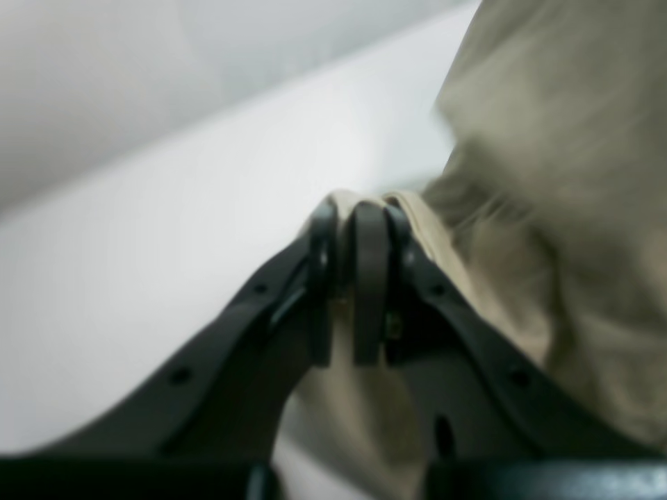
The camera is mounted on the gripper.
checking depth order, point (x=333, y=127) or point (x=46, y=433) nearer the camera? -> point (x=46, y=433)
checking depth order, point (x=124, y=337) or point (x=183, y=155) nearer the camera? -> point (x=124, y=337)
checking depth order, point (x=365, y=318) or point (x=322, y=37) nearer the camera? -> point (x=365, y=318)
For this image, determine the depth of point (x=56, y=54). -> 45.3 cm
